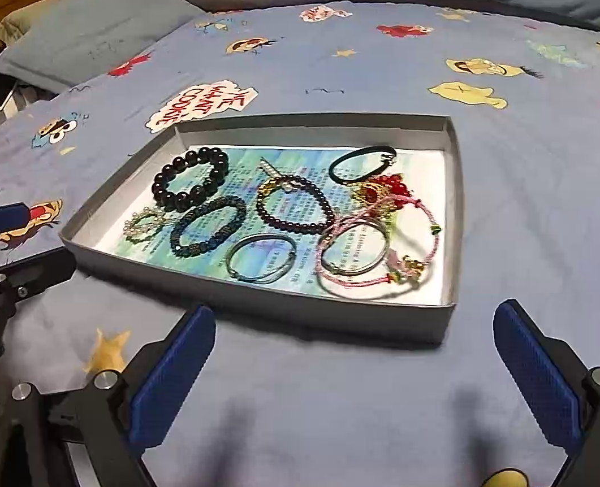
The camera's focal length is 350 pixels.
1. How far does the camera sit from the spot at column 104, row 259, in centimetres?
Approximately 21.9 centimetres.
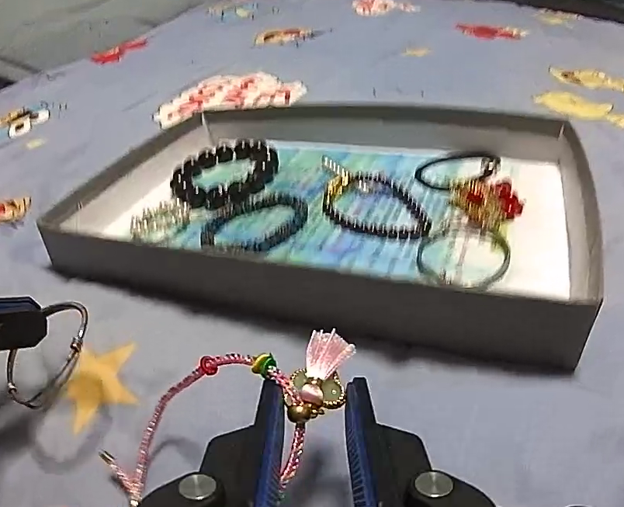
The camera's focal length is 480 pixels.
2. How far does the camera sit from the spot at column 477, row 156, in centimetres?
Approximately 31.0 centimetres.
